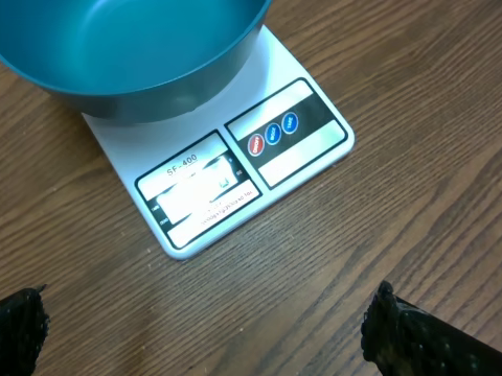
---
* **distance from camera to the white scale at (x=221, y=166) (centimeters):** 23.0
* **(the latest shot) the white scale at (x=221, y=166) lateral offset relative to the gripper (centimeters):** right 0.7
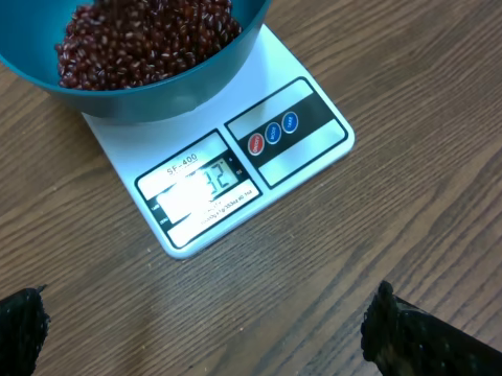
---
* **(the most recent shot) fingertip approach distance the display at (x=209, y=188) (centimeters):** 13.3
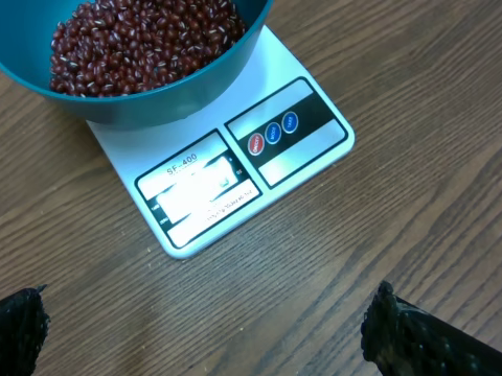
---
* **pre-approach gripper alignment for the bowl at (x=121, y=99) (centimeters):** left 4.0; up 4.1
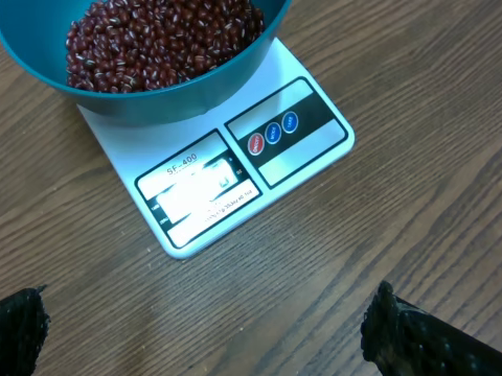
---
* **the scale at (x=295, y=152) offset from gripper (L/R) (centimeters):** right 5.8
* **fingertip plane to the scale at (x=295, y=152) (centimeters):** 14.8
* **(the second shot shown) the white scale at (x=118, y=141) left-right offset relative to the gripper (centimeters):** left 6.5
